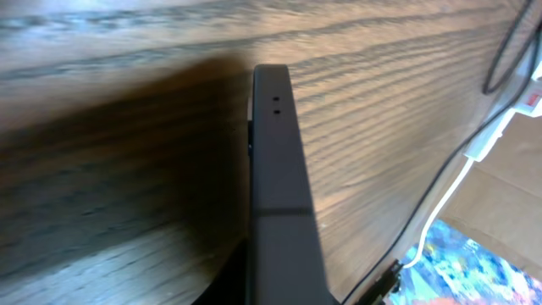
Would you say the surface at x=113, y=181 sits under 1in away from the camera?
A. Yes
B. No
B
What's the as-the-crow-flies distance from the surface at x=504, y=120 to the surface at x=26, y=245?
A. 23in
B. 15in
A
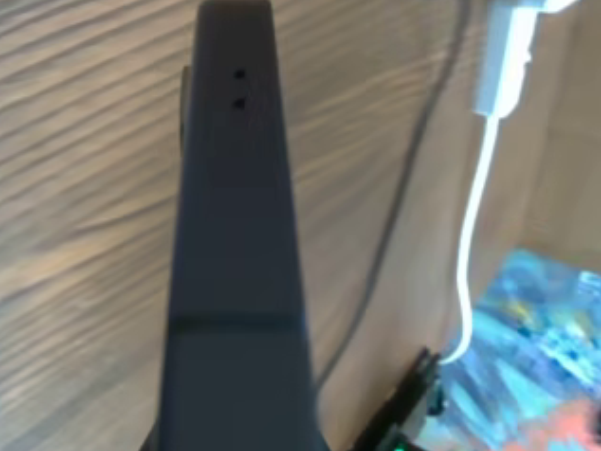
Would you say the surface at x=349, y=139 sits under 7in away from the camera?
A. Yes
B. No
B
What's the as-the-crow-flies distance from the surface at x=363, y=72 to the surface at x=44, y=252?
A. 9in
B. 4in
A
